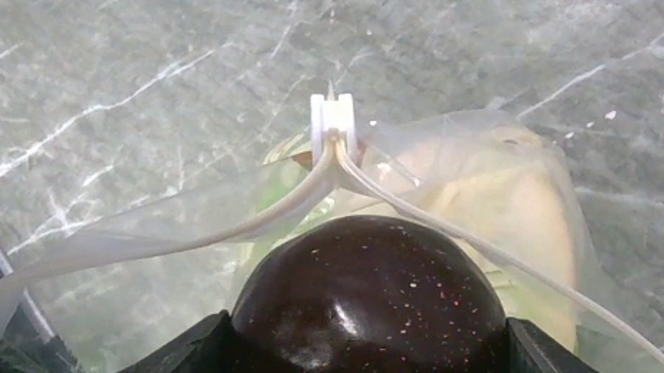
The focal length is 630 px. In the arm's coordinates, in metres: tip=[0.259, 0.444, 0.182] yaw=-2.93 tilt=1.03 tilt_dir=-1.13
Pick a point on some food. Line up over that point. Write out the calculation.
Food: pixel (366, 356)
Spot straight below the gripper: (373, 331)
Offset right in the picture ≈ 0.011 m
Offset up in the picture ≈ -0.004 m
Picture right, in the arm's axes = (cos(yaw), sin(yaw)) = (cos(-2.93), sin(-2.93)) = (-0.978, -0.210)
Picture up, in the arm's axes = (-sin(yaw), cos(yaw)) = (0.210, -0.978)
Move = offset right × picture right + offset up × picture up = 0.011 × (-0.978, -0.210) + (-0.004) × (0.210, -0.978) = (-0.012, 0.002) m
Target = tip + move = (0.259, 0.444) + (-0.012, 0.002) = (0.247, 0.446) m
Length of the move = √((-0.012)² + 0.002²) = 0.012 m
Lined up before the move (within 0.02 m)? 0.012 < 0.02, so yes
